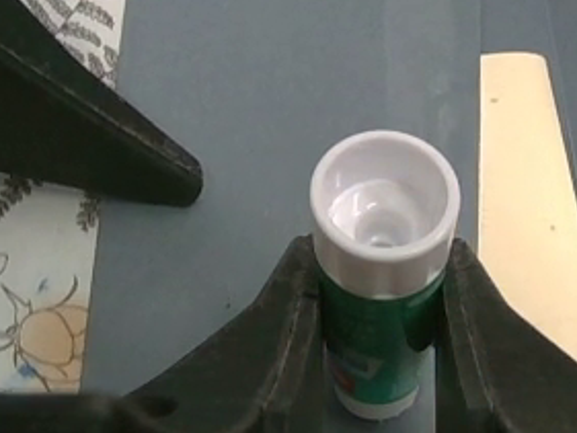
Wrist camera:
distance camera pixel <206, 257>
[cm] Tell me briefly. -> Pixel <206, 257> is at a depth of 18.0 centimetres.
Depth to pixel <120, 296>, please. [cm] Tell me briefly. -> Along the camera's viewing axis, pixel <120, 296> is 17.7 centimetres out.
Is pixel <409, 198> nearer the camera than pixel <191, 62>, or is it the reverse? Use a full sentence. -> When pixel <409, 198> and pixel <191, 62> are compared by distance to the camera, the closer is pixel <409, 198>.
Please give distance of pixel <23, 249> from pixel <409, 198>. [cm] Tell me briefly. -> The Euclidean distance from pixel <23, 249> to pixel <409, 198> measures 10.4 centimetres.
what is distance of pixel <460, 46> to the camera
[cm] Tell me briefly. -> Measured from the camera, pixel <460, 46> is 20.1 centimetres away.
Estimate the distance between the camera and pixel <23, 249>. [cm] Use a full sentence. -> From the look of it, pixel <23, 249> is 18.2 centimetres from the camera.
